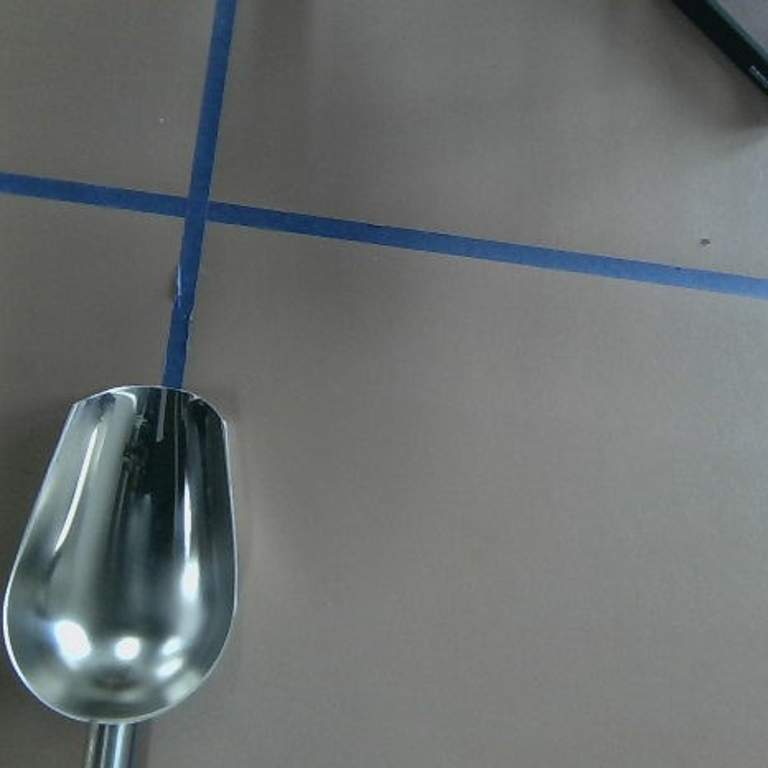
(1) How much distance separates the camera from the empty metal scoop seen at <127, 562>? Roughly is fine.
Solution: 13 in.
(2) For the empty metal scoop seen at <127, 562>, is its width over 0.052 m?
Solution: yes
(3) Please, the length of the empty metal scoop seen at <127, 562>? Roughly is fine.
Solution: I'd put the empty metal scoop seen at <127, 562> at 6 in.
